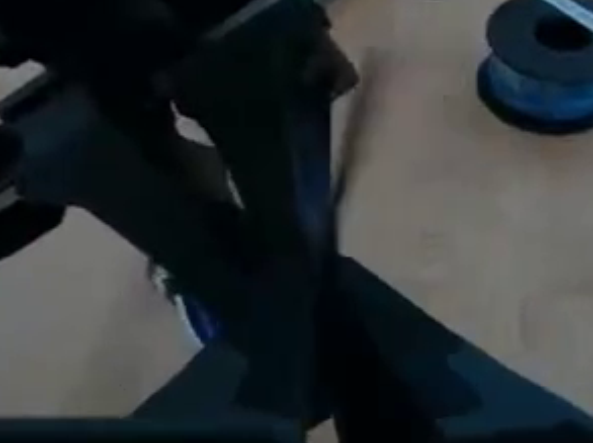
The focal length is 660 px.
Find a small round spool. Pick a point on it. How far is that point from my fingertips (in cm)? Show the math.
Where the fingertips would meet: pixel (320, 283), depth ~ 10.9 cm
Small round spool: pixel (553, 67), depth ~ 29.3 cm
Ahead = object depth - fingertip depth = 29.3 - 10.9 = 18.4 cm
Right of the fingertips ~ 12.2 cm
Down from the fingertips ~ -6.5 cm
Distance = sqrt(ahead**2 + right**2 + down**2) = sqrt(18.4**2 + 12.2**2 + (-6.5)**2) = 23.0 cm
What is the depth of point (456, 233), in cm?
28.2
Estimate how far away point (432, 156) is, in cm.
31.1
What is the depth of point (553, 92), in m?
0.30
